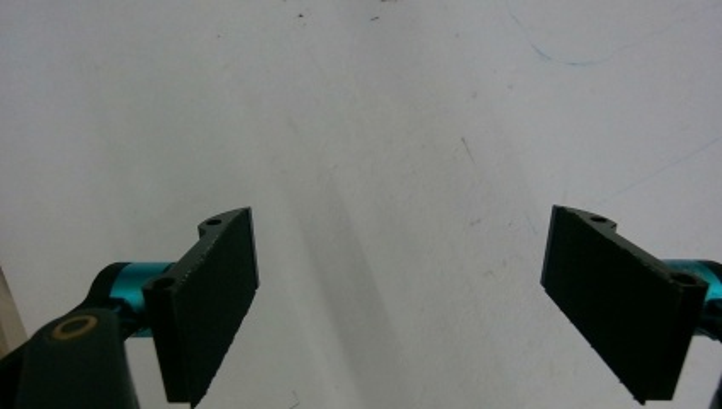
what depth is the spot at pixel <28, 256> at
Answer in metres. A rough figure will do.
Estimated at 0.18 metres.
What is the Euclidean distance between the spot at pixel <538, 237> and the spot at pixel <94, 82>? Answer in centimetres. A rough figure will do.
About 25 centimetres apart.
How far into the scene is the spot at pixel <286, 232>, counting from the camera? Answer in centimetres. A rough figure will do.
Around 19 centimetres.
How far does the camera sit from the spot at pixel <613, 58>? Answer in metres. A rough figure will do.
It's about 0.21 metres away.
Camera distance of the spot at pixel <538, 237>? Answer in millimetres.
Roughly 198 millimetres from the viewpoint.
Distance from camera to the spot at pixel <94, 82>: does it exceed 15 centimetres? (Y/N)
Y.
